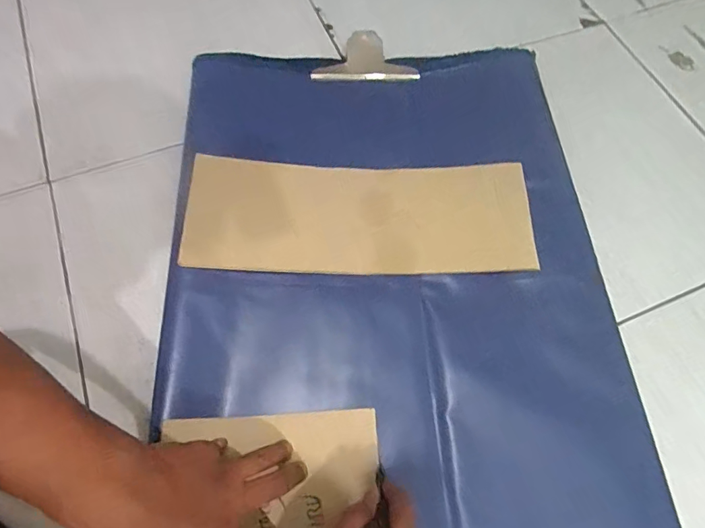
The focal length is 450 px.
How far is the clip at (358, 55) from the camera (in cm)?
59.2
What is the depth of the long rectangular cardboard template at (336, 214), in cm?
49.1
